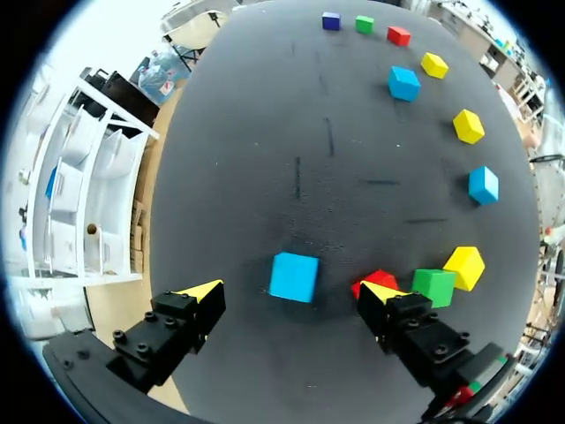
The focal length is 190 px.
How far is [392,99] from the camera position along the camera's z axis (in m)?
0.163

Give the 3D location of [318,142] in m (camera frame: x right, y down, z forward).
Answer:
(0.026, -0.071, 0.168)

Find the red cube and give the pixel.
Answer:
(377,279)

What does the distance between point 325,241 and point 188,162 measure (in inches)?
6.87

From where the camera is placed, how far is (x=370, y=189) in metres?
0.155

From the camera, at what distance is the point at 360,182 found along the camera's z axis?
157 millimetres

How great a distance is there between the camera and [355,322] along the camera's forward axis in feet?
0.460

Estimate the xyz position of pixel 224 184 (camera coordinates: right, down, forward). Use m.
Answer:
(-0.066, -0.032, 0.177)

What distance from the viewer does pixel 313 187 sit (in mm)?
163

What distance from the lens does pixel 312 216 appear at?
6.28 inches

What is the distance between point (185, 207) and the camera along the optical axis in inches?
7.10

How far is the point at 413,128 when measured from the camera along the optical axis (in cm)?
15.5

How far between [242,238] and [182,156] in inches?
5.16

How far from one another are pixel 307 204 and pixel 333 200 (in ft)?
0.075

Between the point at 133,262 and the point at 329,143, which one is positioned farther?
the point at 133,262

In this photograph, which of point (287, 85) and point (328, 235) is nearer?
point (328, 235)

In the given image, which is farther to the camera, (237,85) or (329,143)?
(237,85)

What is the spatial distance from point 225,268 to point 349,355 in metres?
0.148
